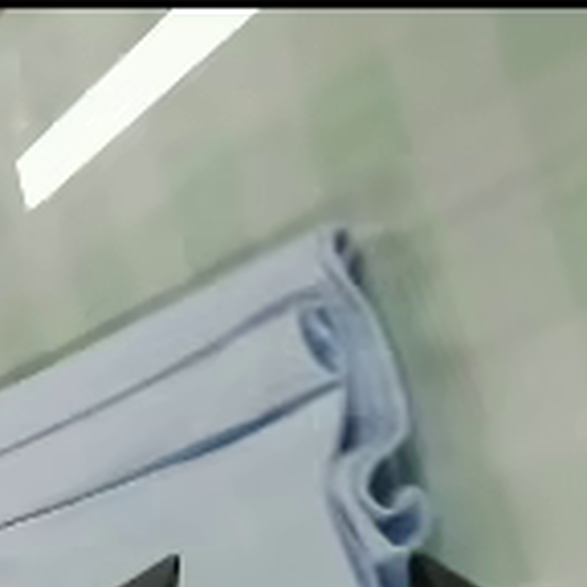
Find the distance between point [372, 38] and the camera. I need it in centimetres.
about 34.0 cm
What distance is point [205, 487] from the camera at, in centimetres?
about 40.2 cm
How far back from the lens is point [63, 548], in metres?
about 0.474 m
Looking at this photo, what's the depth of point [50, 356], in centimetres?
about 47.9 cm
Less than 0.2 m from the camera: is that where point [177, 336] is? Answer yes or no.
no
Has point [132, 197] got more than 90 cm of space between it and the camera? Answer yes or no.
no
